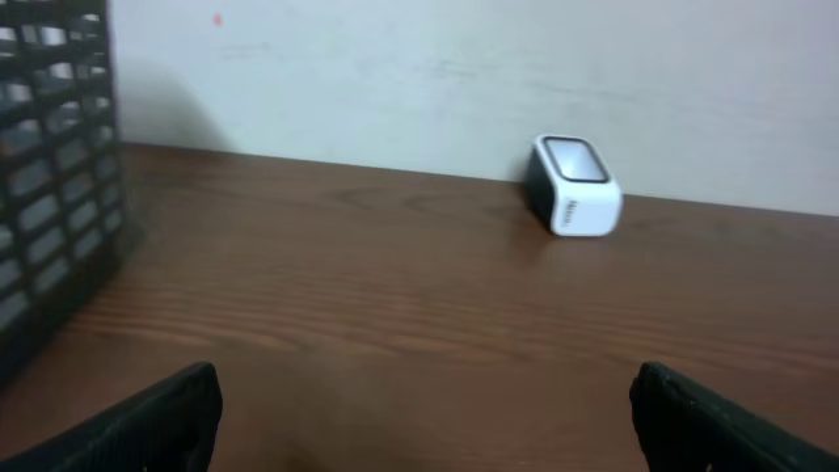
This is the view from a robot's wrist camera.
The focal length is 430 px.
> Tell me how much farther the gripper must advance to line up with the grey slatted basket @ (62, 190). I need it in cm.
Estimated 18.0 cm.
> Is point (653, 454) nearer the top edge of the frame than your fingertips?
No.
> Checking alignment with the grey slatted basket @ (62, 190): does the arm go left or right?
I'm going with left.
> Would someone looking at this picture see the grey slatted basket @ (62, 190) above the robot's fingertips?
Yes.
